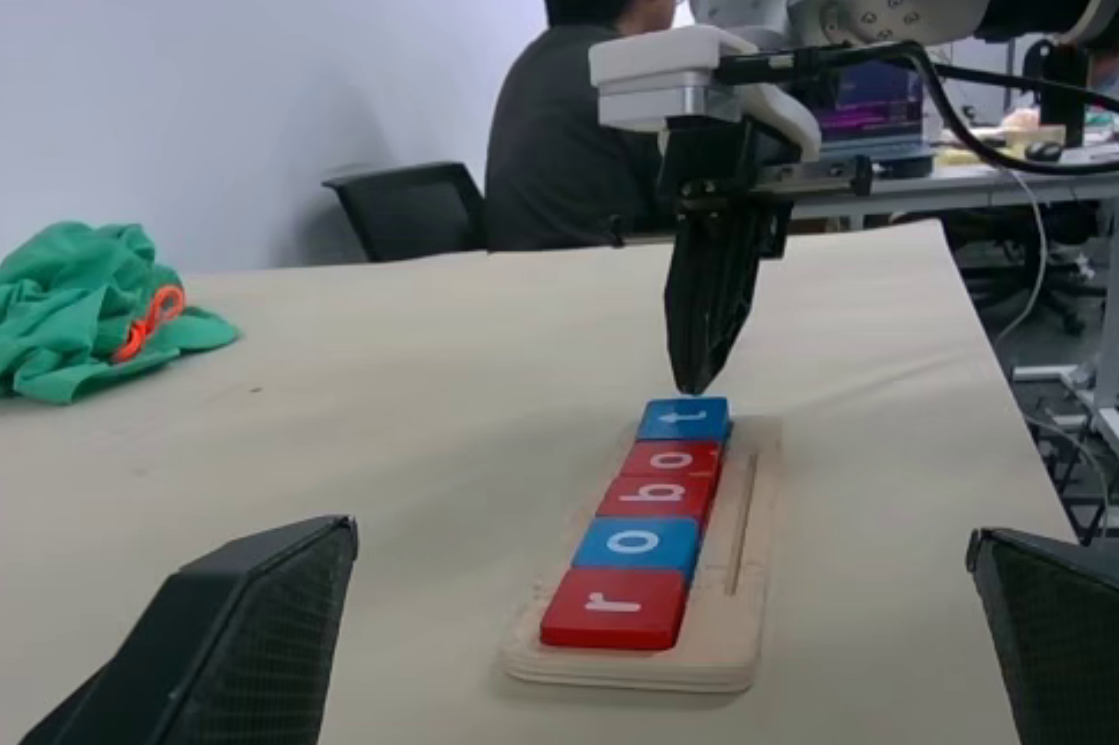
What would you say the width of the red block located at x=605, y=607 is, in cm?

approx. 3.2 cm

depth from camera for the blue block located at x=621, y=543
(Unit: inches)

approx. 9.8 in

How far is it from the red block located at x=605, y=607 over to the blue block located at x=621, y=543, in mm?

approx. 34 mm

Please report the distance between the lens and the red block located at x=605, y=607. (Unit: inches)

approx. 8.6 in

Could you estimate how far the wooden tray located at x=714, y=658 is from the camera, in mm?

approx. 202 mm

